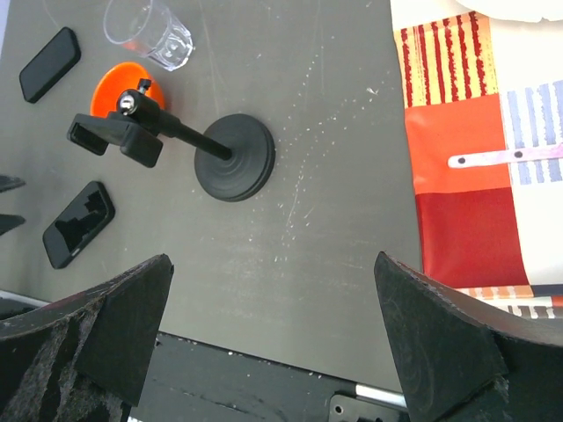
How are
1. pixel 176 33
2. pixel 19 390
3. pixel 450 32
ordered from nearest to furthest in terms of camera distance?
1. pixel 19 390
2. pixel 450 32
3. pixel 176 33

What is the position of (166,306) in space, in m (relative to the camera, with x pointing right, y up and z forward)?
(-0.154, -0.124, 0.461)

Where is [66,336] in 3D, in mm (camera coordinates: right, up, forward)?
(-48, -27, 75)

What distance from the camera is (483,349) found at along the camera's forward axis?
0.07 meters

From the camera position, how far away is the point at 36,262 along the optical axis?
23.09 inches

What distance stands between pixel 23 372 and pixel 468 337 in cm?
9.1

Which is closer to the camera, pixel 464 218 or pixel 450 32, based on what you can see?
pixel 464 218

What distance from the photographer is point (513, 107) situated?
320 mm

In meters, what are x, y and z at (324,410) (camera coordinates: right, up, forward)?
(0.045, -0.206, 0.359)

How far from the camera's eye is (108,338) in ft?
0.31

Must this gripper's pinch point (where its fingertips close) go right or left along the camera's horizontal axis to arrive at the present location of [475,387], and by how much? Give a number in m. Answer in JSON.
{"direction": "right", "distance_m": 0.046}

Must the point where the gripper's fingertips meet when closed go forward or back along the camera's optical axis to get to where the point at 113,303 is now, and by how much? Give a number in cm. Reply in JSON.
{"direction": "back", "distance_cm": 5.2}

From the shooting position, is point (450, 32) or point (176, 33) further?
point (176, 33)

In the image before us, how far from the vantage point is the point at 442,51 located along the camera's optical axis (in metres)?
0.35

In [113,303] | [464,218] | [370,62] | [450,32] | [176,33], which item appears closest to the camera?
[113,303]

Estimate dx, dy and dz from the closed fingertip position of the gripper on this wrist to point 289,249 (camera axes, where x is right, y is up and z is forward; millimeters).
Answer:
(13, -21, 249)

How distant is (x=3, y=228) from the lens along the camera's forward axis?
53.0cm

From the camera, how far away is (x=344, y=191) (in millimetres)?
380

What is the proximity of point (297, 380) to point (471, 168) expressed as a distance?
0.28 metres

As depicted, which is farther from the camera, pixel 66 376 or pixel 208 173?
pixel 208 173

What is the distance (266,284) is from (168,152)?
24.0 centimetres

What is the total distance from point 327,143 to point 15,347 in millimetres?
364

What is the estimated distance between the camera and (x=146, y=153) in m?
0.27

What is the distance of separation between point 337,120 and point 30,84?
603mm

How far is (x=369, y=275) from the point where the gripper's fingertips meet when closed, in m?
0.23

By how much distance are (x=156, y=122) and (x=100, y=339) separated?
24.7 centimetres

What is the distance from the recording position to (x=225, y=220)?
439 millimetres
